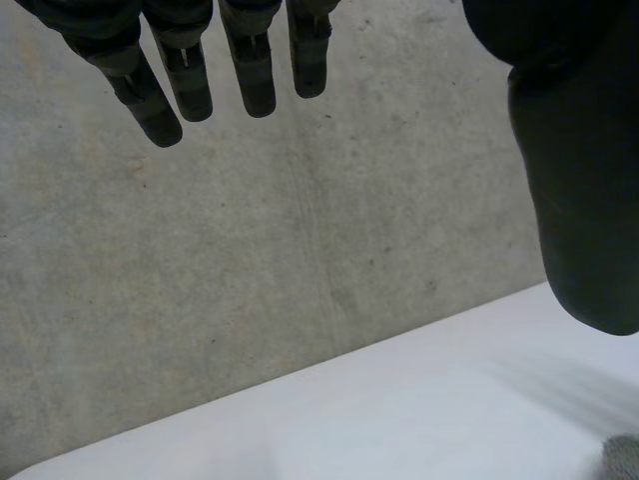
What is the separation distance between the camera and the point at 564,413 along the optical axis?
0.494 m

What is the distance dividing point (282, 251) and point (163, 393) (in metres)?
0.305

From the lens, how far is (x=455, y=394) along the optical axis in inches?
22.30

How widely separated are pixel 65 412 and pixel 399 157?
0.699 metres

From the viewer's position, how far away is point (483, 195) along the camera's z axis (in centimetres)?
78.7

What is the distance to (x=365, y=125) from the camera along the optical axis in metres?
0.704

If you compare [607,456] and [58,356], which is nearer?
[607,456]

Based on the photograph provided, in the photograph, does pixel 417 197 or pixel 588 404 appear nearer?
pixel 588 404

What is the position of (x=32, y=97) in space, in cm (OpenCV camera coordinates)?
(-41.3, -20.9, 55.7)

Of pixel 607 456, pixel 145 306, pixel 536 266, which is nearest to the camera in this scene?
pixel 607 456

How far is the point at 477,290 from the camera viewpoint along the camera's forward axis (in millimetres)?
803

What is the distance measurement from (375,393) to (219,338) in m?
0.272

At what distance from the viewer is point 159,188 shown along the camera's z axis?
61.5 centimetres

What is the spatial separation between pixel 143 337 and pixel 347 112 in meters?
0.512

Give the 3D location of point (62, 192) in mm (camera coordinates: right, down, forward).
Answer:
(-384, -76, 578)

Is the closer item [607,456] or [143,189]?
[607,456]

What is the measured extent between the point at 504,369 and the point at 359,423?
241 millimetres

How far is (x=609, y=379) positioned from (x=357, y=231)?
43.0 centimetres

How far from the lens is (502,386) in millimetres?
565

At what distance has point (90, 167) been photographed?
1.921ft

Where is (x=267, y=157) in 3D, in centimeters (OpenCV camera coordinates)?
(-9.0, -14.4, 65.9)

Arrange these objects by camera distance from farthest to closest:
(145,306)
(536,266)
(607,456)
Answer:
(536,266), (145,306), (607,456)

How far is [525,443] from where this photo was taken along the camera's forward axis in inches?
18.00
